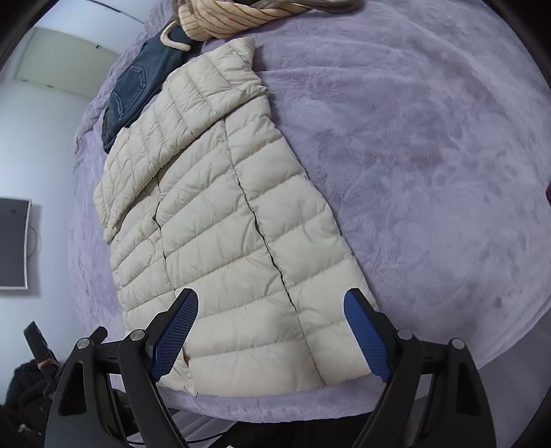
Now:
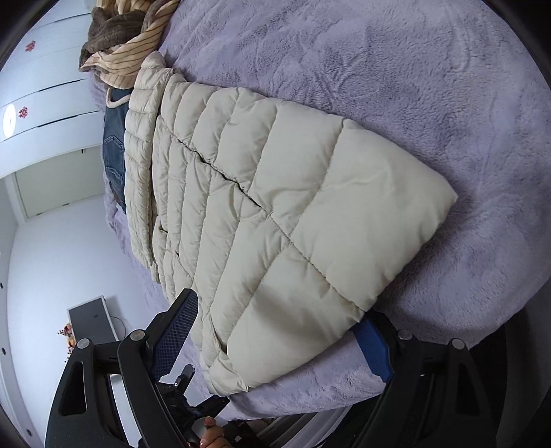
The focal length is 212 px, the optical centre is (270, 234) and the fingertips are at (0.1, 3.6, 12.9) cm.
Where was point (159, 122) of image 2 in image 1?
[219, 131]
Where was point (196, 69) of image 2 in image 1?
[288, 115]
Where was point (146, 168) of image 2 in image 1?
[172, 154]
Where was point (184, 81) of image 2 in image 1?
[270, 117]
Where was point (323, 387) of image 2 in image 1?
[262, 409]
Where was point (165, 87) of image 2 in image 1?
[247, 101]
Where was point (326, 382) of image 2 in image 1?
[266, 407]
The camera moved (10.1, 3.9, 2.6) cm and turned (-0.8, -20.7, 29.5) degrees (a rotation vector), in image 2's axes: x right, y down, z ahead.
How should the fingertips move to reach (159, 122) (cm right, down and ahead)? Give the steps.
Same point in image 1: (219, 131)
Lens distortion: too large to triangulate
Estimated depth ≈ 20.0 cm
Right of the camera ≈ -13.1 cm
Down from the camera ≈ -13.2 cm
From the fingertips = (right, down, depth) - fingertips = (-13.1, -13.2, 20.0) - (0.1, 3.6, 12.9) = (-13.2, -16.8, 7.1) cm
Between the fingers? no
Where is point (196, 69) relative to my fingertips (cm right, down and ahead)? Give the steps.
Same point in image 1: (288, 115)
Lens distortion: too large to triangulate
Estimated depth ≈ 16.8 cm
Right of the camera ≈ -8.0 cm
Down from the camera ≈ -18.1 cm
From the fingertips = (right, down, depth) - fingertips = (-8.0, -18.1, 16.8) - (0.1, 3.6, 12.9) = (-8.1, -21.7, 3.9) cm
Between the fingers? no
